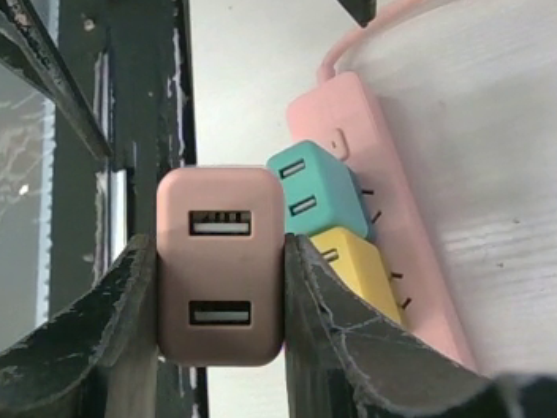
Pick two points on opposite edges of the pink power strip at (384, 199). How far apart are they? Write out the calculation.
True size ≈ 13.6 cm
Endpoints: (316, 88), (463, 329)
Size in the image = sqrt((463 - 316)^2 + (329 - 88)^2) = 282 px
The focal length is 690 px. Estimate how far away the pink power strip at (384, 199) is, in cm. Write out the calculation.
Depth = focal length * true size / size in the image = 690 * 13.6 / 282 = 33.3 cm
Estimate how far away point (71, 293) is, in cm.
44.2
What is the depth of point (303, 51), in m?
0.40
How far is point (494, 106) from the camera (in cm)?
32.5
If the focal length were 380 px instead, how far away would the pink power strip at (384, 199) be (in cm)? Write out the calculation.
Depth = focal length * true size / size in the image = 380 * 13.6 / 282 = 18.3 cm
